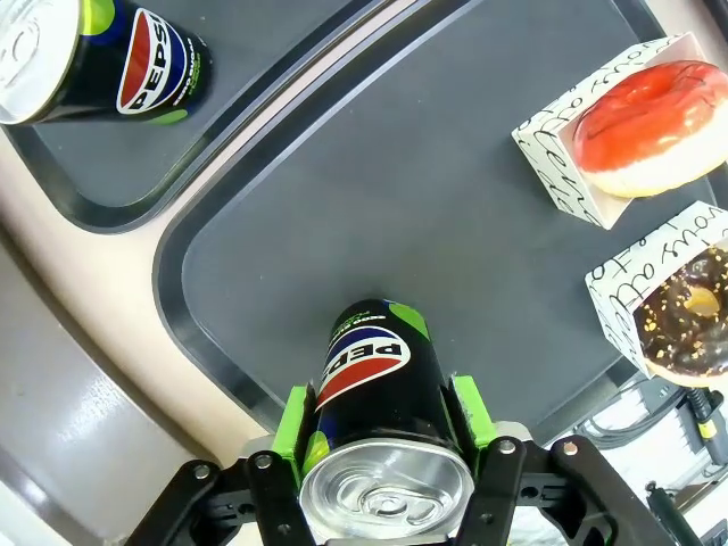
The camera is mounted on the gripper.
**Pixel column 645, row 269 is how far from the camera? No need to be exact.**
19 centimetres.

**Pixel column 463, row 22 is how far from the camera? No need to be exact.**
18 centimetres.

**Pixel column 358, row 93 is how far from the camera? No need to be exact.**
19 centimetres.

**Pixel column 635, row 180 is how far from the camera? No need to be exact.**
13 centimetres.

